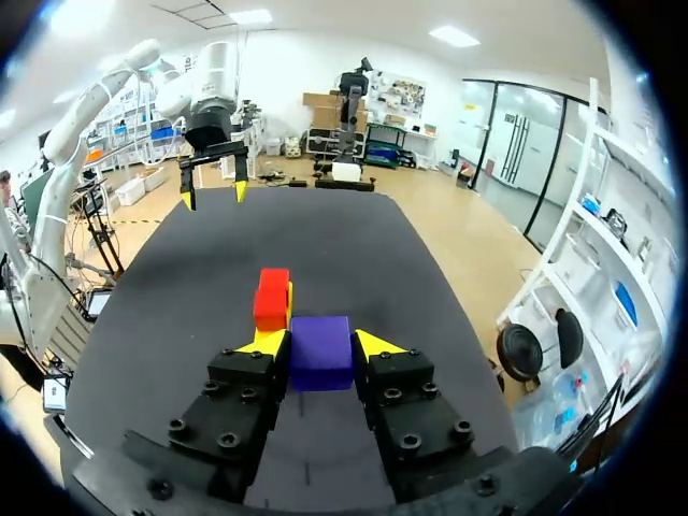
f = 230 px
Of the pair the red cubes at 272,298 and the spot at 402,101, the one farther out is the spot at 402,101.
In this image, the depth of the spot at 504,253 is roughly seven feet.
The distance from the camera to the spot at 424,123 comes out to thirteen feet.
